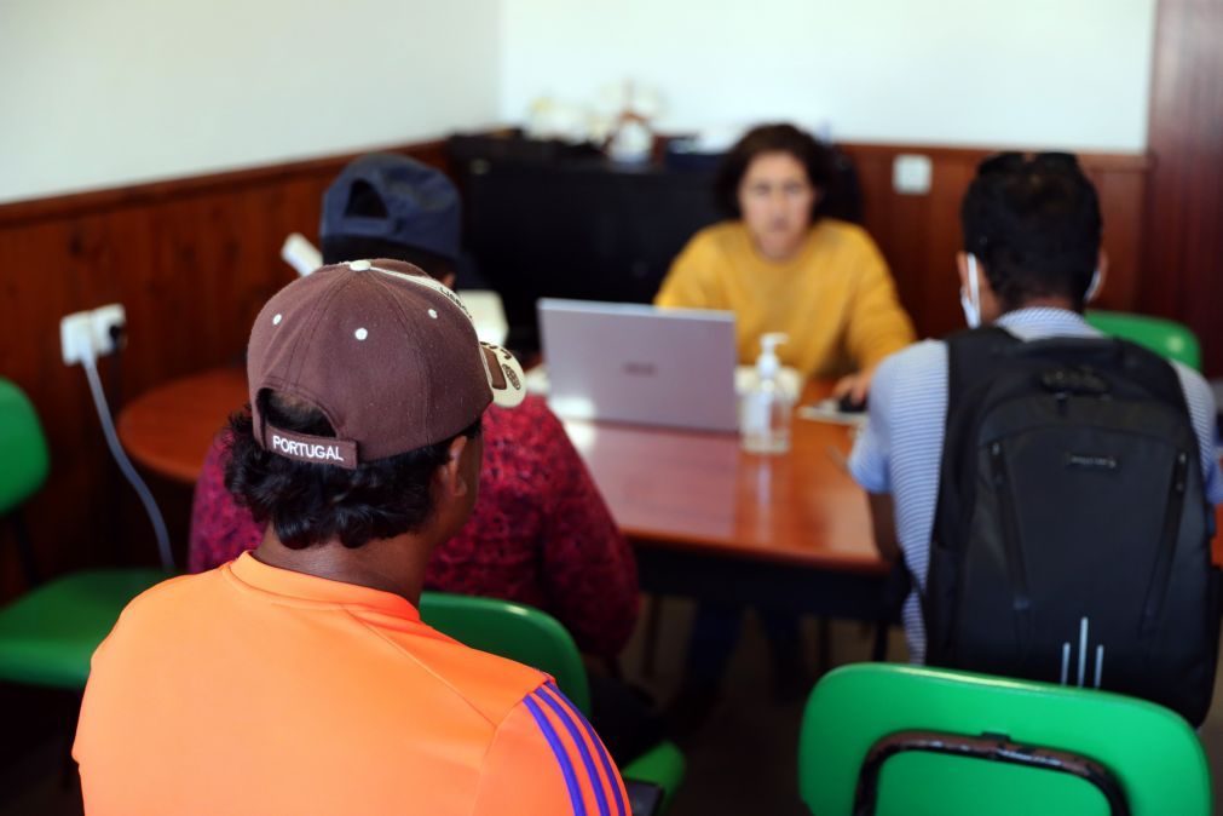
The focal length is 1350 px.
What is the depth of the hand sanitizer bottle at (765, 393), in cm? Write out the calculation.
Edge pixels: (768, 333), (768, 453)
True size ≈ 22.1 cm
Size in the image = 453 - 333 = 120 px
Depth = focal length × true size / size in the image = 1350 × 22.1 / 120 = 248.6 cm
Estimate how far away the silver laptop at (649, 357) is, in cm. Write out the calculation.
Edge pixels: (543, 357), (735, 372)
True size ≈ 35.9 cm
Size in the image = √((735 - 543)² + (372 - 357)²) = 193 px
Depth = focal length × true size / size in the image = 1350 × 35.9 / 193 = 251.1 cm
